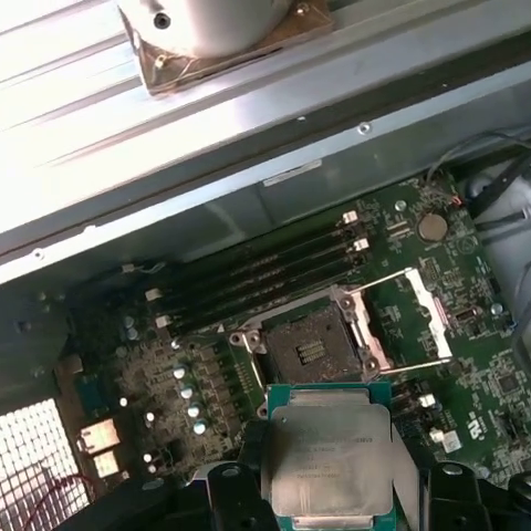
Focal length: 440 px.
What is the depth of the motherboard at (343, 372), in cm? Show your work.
True size ≈ 28.1 cm
Edges: (136, 444), (509, 315)
Size in the image = √((509 − 136)² + (444 − 315)²) = 395 px
Distance = focal length × true size / size in the image = 440 × 28.1 / 395 = 31.3 cm
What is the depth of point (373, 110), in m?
0.173
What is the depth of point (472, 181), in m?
0.335
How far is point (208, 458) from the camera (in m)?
0.309
